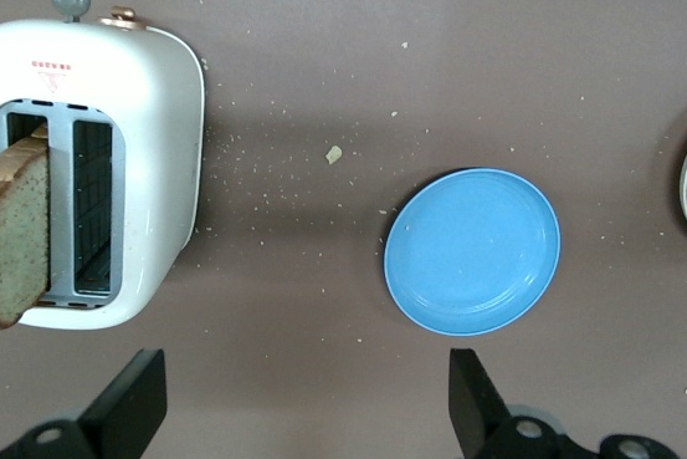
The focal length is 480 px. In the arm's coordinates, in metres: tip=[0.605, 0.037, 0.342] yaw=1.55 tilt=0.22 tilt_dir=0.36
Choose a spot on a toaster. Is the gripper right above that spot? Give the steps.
Toaster: pixel (113, 85)
Going straight down, the gripper lands at: (301, 142)
Offset right in the image ≈ -0.121 m
Offset up in the image ≈ 0.078 m
Image right, in the arm's axes = (cos(yaw), sin(yaw)) = (cos(1.55), sin(1.55)) = (0.021, 1.000)
Image up, in the arm's axes = (-sin(yaw), cos(yaw)) = (-1.000, 0.021)
Move = offset right × image right + offset up × image up = -0.121 × (0.021, 1.000) + 0.078 × (-1.000, 0.021) = (-0.081, -0.119) m
Goal = tip + move = (0.605, 0.037) + (-0.081, -0.119) = (0.524, -0.082) m
Length of the move = √((-0.081)² + (-0.119)²) = 0.144 m
Lined up (within 0.02 m)? 0.144 ≥ 0.02, so no
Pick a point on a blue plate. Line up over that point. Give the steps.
Blue plate: pixel (472, 249)
Going straight down, the gripper lands at: (301, 142)
Offset right in the image ≈ 0.187 m
Offset up in the image ≈ -0.128 m
Image right, in the arm's axes = (cos(yaw), sin(yaw)) = (cos(1.55), sin(1.55)) = (0.021, 1.000)
Image up, in the arm's axes = (-sin(yaw), cos(yaw)) = (-1.000, 0.021)
Move = offset right × image right + offset up × image up = 0.187 × (0.021, 1.000) + (-0.128) × (-1.000, 0.021) = (0.132, 0.184) m
Goal = tip + move = (0.605, 0.037) + (0.132, 0.184) = (0.737, 0.221) m
Length of the move = √(0.132² + 0.184²) = 0.226 m
Lined up before moving (within 0.02 m)? 0.226 ≥ 0.02, so no
